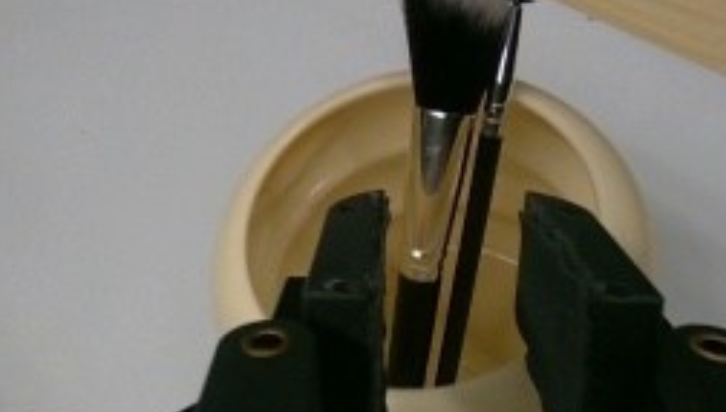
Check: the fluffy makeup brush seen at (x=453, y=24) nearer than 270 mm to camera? Yes.
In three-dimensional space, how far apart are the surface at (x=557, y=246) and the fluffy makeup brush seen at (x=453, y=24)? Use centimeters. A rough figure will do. 7 cm.
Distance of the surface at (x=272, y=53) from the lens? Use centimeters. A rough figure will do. 31 cm.
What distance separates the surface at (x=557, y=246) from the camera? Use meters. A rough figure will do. 0.09 m.
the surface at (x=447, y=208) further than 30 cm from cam No.
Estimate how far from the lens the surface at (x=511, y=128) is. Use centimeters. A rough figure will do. 16 cm.
